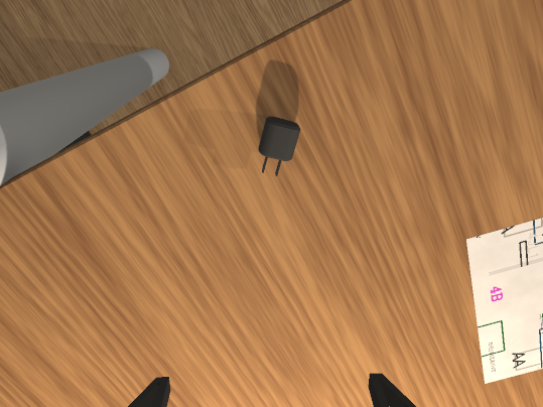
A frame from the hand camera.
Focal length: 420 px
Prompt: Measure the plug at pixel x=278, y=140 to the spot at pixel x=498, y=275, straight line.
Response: approximately 291 millimeters

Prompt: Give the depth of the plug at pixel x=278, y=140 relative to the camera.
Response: approximately 352 millimeters

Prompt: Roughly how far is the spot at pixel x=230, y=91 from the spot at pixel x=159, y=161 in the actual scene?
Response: approximately 91 millimeters

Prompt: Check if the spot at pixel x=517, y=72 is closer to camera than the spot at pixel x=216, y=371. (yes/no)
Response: yes

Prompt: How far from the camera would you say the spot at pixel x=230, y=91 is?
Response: approximately 359 millimeters

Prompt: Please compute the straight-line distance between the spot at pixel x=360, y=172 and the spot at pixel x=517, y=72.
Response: approximately 162 millimeters

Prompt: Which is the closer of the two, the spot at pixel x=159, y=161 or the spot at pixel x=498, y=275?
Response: the spot at pixel x=159, y=161

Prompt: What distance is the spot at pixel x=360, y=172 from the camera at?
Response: approximately 397 millimeters

